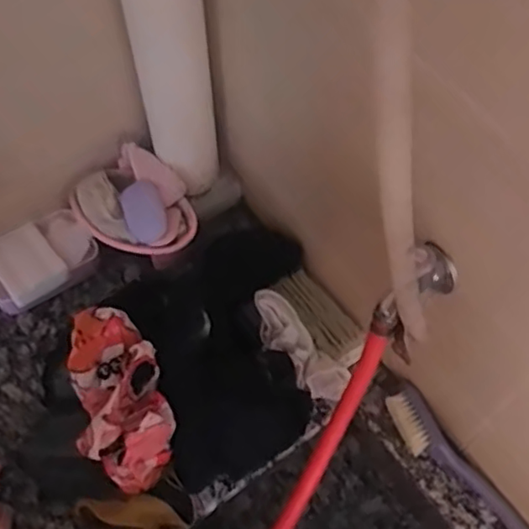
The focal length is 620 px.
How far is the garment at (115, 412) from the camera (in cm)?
58.9
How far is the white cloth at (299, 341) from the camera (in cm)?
70.3
